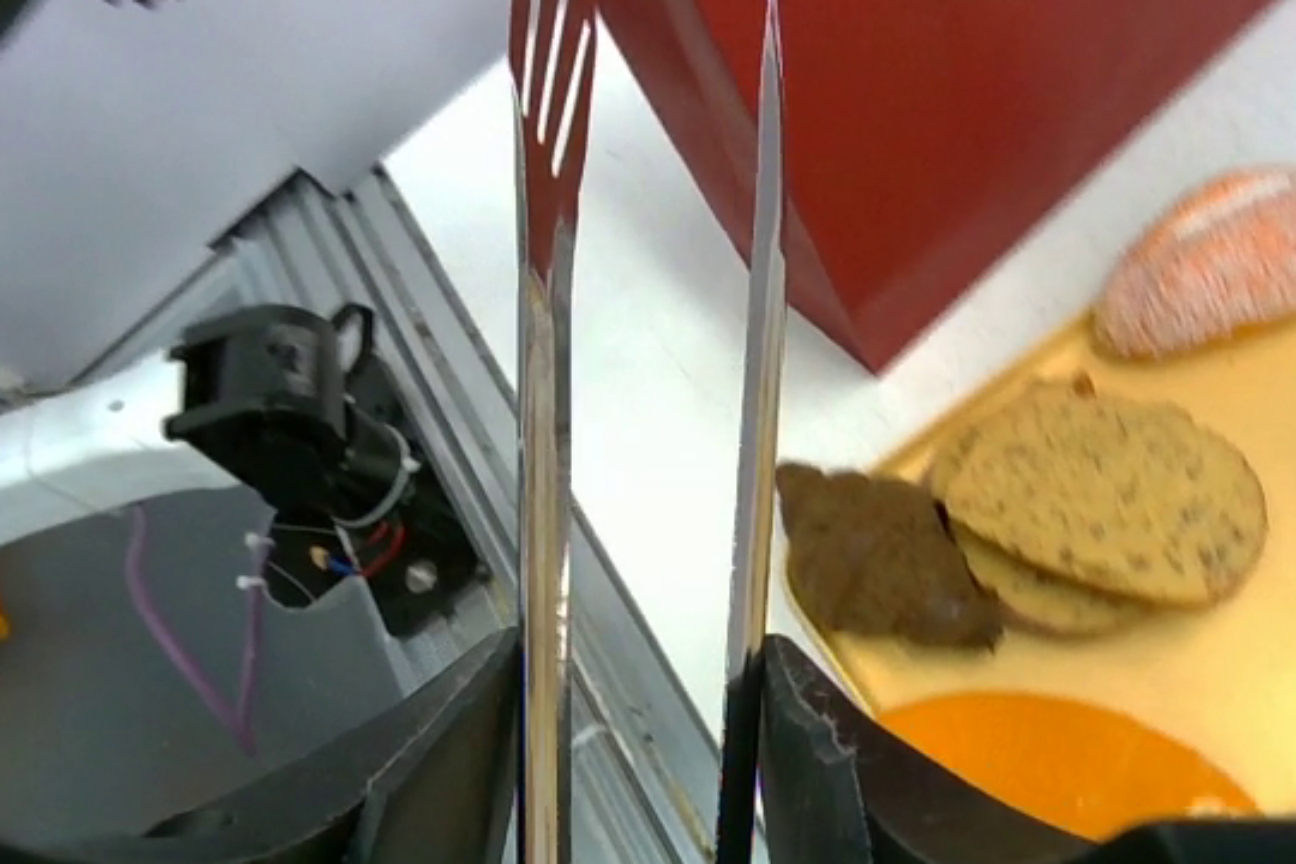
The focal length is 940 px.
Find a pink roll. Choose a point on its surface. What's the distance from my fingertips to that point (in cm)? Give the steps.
Where the fingertips would meet: at (639, 656), depth: about 14.9 cm
Pink roll: at (1244, 258), depth: about 36.9 cm
Ahead = object depth - fingertip depth = 36.9 - 14.9 = 22.0 cm
Right of the fingertips: about 23.0 cm
Down from the fingertips: about -13.3 cm
Straight-line distance = sqrt(ahead^2 + right^2 + down^2) = sqrt(22.0^2 + 23.0^2 + (-13.3)^2) = 34.5 cm
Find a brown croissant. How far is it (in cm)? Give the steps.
Location: (870, 558)
Opposite edges: (879, 638), (896, 478)
Apparent size = sqrt((896 - 879)^2 + (638 - 478)^2) = 161 px
Actual size: about 6.7 cm
Depth = focal length * actual size / apparent size = 940 * 6.7 / 161 = 39.1 cm
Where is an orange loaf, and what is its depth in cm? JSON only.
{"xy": [1066, 766], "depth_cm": 32.7}
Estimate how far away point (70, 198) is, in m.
0.655
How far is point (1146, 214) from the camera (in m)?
0.445
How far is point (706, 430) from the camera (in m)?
0.505
